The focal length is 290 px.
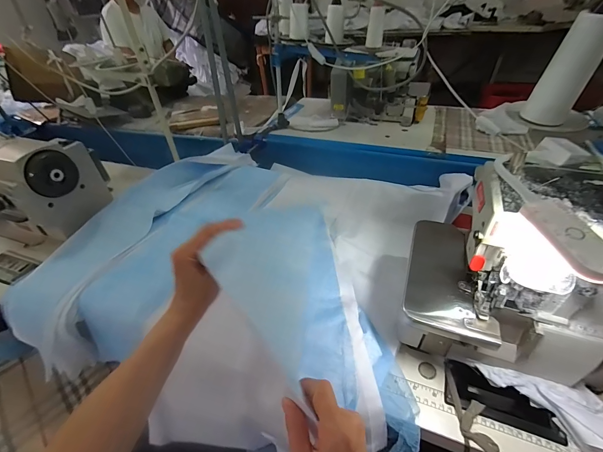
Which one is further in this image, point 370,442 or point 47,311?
point 47,311

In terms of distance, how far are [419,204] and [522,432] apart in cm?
43.3

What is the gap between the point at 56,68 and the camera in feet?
4.195

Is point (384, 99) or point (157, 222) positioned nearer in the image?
point (157, 222)

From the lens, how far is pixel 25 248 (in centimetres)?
68.3

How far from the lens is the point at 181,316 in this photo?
0.327 meters

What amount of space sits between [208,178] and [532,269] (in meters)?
0.767

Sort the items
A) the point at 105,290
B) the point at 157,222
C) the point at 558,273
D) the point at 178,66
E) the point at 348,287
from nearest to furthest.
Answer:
the point at 558,273, the point at 348,287, the point at 105,290, the point at 157,222, the point at 178,66

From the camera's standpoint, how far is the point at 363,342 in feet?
1.313

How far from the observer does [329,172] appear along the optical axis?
3.523 feet

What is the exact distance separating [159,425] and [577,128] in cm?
91.3

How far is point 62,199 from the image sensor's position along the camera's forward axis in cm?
65.4

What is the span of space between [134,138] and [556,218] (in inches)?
59.45

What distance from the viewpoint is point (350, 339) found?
0.394 metres

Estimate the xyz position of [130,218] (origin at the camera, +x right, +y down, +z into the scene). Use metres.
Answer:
(-0.399, -0.017, 0.679)

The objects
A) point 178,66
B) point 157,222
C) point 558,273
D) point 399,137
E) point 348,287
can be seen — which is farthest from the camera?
point 178,66

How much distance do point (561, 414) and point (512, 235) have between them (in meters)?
0.244

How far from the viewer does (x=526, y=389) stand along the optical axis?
0.381 metres

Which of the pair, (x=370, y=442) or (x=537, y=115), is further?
(x=537, y=115)

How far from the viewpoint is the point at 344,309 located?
17.15 inches

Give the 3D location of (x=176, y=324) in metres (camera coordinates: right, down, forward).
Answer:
(-0.141, 0.111, 0.326)

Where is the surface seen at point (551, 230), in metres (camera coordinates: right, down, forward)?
(0.206, 0.004, 0.238)

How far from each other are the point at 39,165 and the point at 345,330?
2.257 ft
